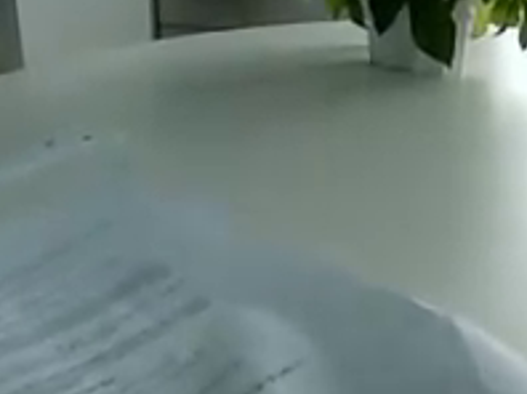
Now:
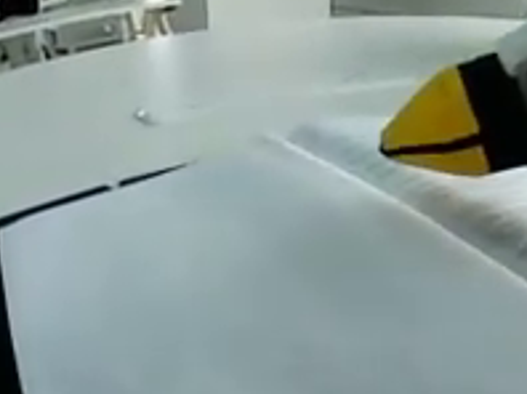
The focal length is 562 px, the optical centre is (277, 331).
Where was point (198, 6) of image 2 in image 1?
[12, 43]
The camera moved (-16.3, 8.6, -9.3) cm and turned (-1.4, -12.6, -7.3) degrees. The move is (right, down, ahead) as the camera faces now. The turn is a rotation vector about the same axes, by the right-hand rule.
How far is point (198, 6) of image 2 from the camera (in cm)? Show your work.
Same point in image 1: (12, 43)
Lens distortion: too large to triangulate
Depth ≈ 249.6 cm
